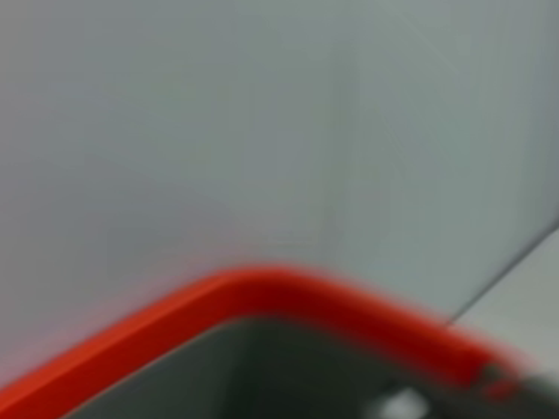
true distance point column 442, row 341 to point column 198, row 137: 5.3 in
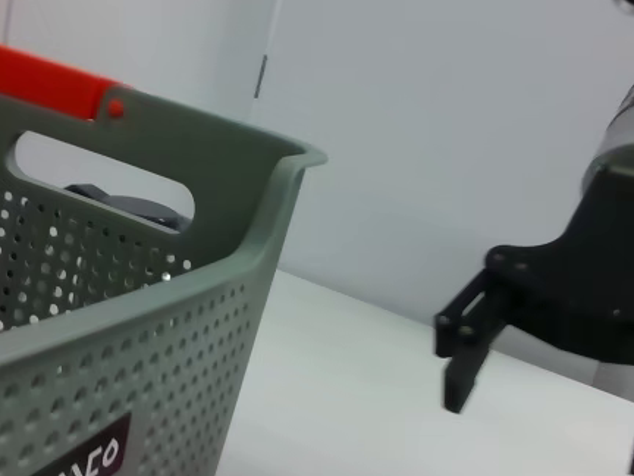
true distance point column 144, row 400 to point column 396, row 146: 24.3 in
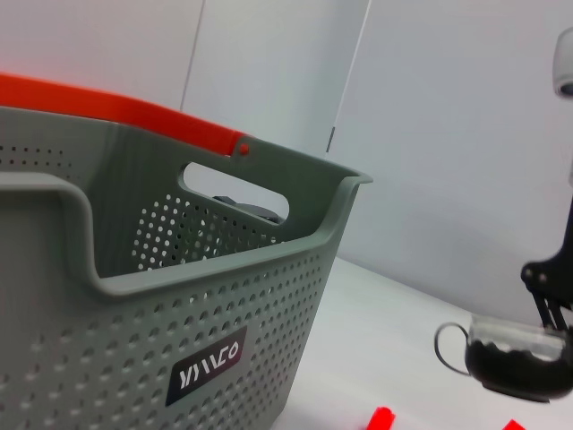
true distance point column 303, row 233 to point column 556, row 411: 13.6 in
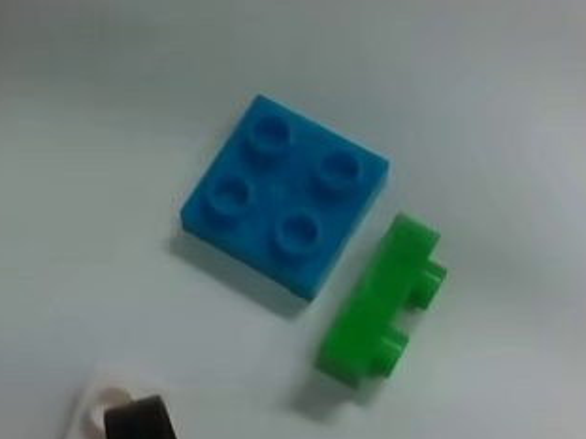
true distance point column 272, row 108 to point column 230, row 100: 0.6 in
